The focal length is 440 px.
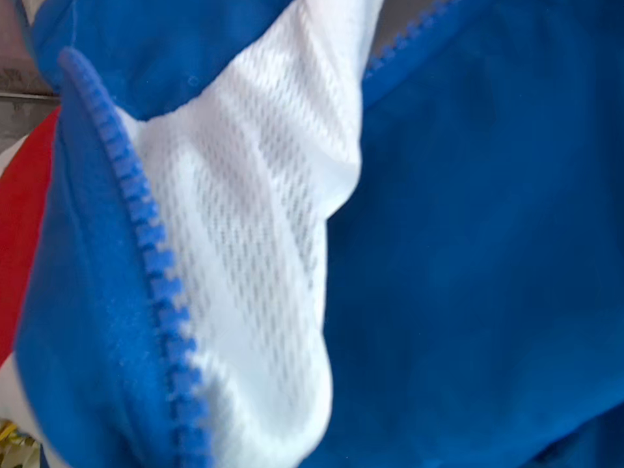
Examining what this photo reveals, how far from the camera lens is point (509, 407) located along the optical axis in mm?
138

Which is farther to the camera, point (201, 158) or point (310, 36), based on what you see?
point (310, 36)

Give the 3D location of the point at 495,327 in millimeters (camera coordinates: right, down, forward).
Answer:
(46, 23, 137)

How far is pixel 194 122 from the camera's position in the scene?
3.73 inches

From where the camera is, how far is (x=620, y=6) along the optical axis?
130 mm

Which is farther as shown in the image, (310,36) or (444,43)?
(444,43)

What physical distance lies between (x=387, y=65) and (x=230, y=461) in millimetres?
110

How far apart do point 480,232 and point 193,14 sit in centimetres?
9.6

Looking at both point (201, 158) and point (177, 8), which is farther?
point (177, 8)

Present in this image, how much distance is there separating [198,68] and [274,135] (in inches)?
1.15

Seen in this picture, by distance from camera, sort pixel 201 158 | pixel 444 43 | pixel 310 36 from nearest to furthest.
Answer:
1. pixel 201 158
2. pixel 310 36
3. pixel 444 43

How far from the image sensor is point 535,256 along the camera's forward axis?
134mm

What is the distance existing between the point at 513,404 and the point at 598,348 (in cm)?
2.4

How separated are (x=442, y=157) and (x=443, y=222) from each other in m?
0.017

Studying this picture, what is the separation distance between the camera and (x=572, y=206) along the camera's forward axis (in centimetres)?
13.3

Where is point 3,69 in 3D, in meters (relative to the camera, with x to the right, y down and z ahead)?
(-0.402, -0.204, 0.488)

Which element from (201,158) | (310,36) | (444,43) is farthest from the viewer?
(444,43)

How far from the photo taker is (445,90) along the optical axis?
139 millimetres

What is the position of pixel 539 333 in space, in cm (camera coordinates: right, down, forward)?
(5.5, 2.4, 13.4)

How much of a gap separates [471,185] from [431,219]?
0.013 m

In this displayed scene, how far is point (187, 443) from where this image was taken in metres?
0.066

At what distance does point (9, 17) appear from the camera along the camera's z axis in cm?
47.8

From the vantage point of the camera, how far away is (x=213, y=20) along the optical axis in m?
0.112
